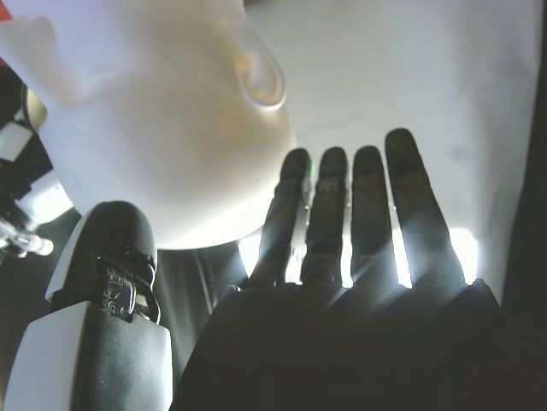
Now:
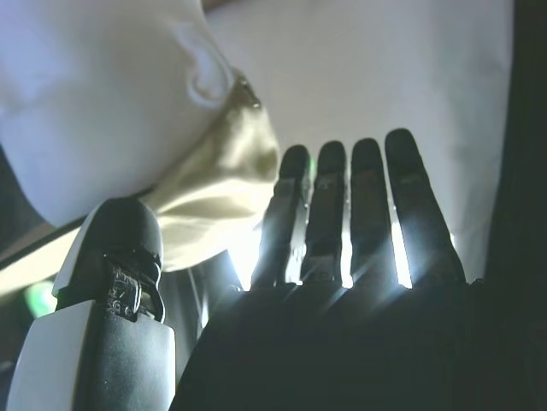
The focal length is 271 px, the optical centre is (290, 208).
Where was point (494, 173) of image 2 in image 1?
[518, 177]
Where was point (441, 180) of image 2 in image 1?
[464, 184]
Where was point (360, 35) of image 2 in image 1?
[384, 38]
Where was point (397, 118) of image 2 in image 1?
[420, 122]
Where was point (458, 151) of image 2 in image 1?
[482, 155]
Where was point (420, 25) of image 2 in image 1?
[447, 28]
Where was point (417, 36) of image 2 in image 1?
[443, 39]
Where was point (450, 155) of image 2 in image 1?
[474, 159]
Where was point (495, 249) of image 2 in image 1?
[518, 254]
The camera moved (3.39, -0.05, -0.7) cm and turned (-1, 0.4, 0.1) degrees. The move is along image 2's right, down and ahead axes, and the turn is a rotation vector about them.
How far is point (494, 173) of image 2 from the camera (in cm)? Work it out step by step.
In image 1: (518, 177)
Lens distortion: too large to triangulate
Estimated depth ~ 45.2 cm
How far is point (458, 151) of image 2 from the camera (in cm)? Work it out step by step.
In image 1: (482, 155)
Lens distortion: too large to triangulate
Estimated depth ~ 44.6 cm
